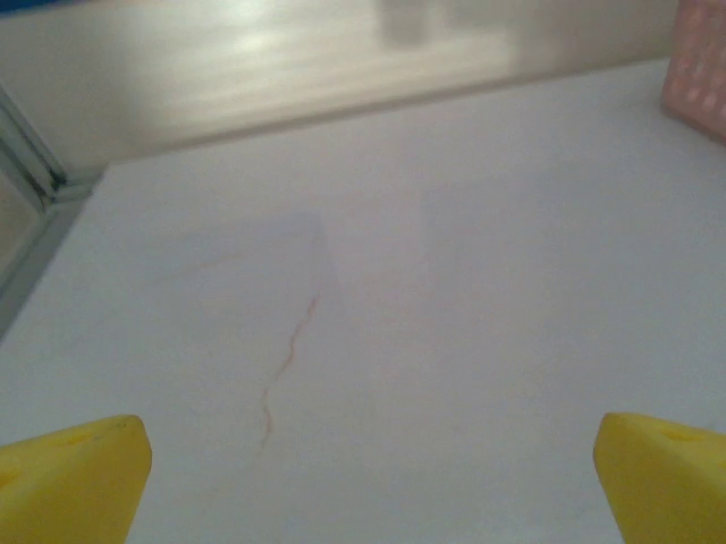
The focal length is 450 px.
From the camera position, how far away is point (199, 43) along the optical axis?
15.62 inches

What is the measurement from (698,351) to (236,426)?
0.216 meters

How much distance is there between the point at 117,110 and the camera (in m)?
0.432

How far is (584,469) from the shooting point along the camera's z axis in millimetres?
175

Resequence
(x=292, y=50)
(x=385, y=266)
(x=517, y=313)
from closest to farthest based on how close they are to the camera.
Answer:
(x=517, y=313) → (x=385, y=266) → (x=292, y=50)

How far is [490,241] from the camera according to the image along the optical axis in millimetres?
271

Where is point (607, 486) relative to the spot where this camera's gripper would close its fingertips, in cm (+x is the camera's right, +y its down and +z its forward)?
(4.9, 1.0, -0.2)

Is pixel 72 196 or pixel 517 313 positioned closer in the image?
pixel 517 313

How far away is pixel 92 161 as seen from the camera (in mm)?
469

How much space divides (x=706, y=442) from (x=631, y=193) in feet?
0.802

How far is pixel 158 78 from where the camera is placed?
16.34 inches

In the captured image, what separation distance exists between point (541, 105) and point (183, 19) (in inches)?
12.39

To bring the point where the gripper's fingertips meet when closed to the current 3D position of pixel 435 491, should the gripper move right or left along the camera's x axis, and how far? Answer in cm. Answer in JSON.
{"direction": "right", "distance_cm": 2.7}

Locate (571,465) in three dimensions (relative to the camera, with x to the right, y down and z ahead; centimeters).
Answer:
(8.3, 7.7, 17.6)

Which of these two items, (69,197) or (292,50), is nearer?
(292,50)

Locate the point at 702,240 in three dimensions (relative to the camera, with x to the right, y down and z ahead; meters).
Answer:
(0.187, -0.017, 0.244)

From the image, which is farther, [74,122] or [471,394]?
[74,122]

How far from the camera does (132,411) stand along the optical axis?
227 millimetres

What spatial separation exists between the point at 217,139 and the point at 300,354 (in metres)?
0.311

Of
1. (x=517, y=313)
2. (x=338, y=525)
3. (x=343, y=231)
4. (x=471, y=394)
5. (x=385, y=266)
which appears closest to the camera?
(x=338, y=525)

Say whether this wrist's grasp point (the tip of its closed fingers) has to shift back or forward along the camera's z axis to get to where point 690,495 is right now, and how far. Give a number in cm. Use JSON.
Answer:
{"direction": "back", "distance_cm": 2.5}

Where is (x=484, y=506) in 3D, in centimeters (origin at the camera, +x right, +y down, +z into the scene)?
(4.7, 9.1, 17.1)

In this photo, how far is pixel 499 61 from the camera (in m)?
0.422

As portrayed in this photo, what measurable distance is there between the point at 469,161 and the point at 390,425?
0.697 feet

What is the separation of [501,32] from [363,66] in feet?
0.427

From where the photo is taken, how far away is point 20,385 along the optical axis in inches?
9.92

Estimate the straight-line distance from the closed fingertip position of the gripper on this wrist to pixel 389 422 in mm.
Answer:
114
